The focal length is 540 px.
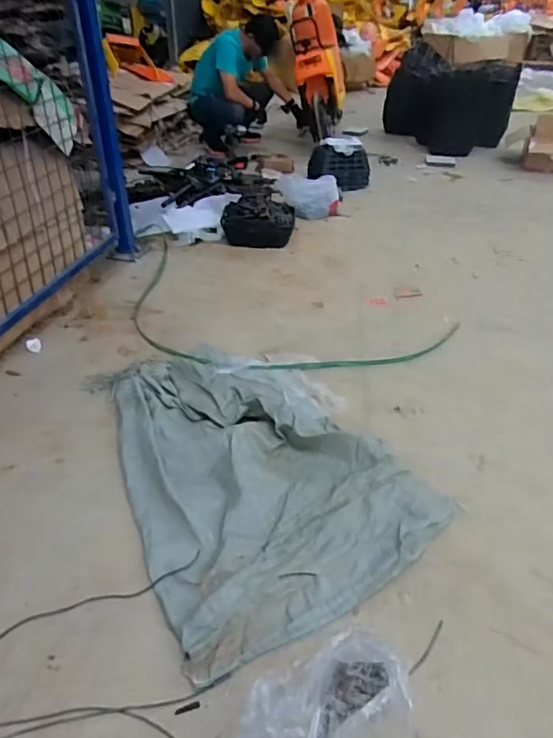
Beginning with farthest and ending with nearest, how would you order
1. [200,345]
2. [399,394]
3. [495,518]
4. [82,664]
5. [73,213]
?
[73,213] → [200,345] → [399,394] → [495,518] → [82,664]

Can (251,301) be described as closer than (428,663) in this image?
No

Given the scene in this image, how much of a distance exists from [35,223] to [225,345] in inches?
27.28

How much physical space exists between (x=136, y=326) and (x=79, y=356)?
0.223 metres

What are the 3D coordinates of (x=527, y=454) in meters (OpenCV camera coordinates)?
(0.614, 0.210, 1.328)

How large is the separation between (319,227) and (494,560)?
5.804 feet

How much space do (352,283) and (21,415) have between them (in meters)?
1.227

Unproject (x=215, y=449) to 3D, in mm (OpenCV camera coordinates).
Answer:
(-140, 185, 1247)

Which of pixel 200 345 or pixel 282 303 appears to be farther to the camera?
pixel 282 303

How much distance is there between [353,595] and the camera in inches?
39.73

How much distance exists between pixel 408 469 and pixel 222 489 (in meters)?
0.443

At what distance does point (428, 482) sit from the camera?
1.255 meters

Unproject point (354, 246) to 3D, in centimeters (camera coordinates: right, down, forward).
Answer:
(34.1, -53.4, 236.2)

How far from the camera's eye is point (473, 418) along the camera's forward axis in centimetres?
142.7

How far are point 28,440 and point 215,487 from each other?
0.489 metres

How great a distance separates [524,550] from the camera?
110.8cm

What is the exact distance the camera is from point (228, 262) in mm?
2228

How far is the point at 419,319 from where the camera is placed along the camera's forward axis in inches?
72.46

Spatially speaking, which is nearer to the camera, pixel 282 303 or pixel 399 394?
pixel 399 394

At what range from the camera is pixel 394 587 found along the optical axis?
1.036 m

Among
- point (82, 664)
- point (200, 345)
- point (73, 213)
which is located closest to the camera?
point (82, 664)

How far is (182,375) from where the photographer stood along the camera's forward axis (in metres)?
1.504

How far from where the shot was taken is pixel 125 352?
1.612 m
